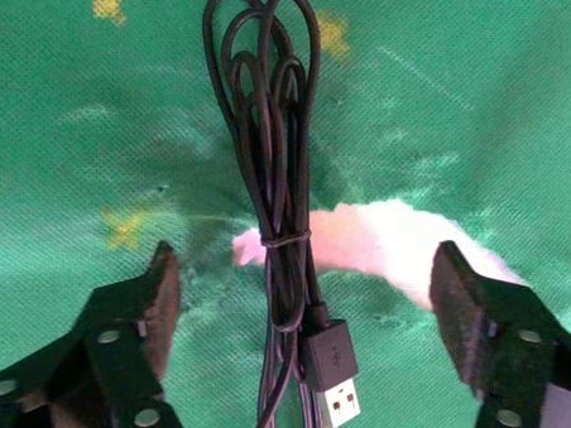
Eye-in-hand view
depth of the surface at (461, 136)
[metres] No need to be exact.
That's 0.18 m.

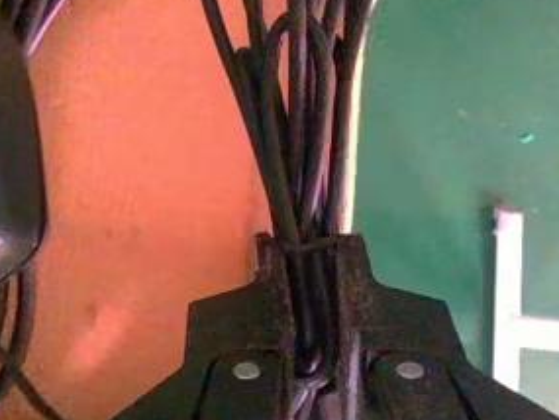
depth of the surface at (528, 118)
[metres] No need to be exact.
That's 1.74 m.

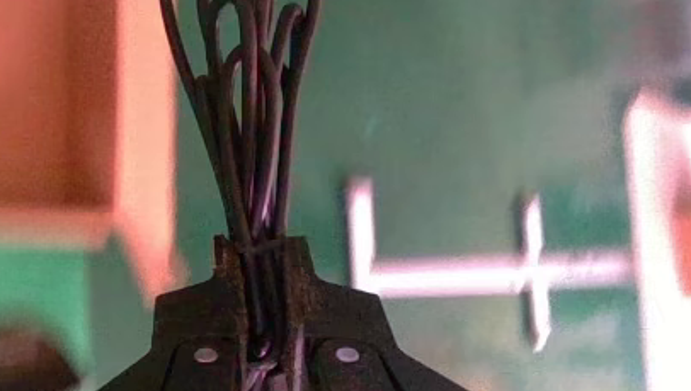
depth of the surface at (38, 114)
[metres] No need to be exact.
That's 0.45 m.

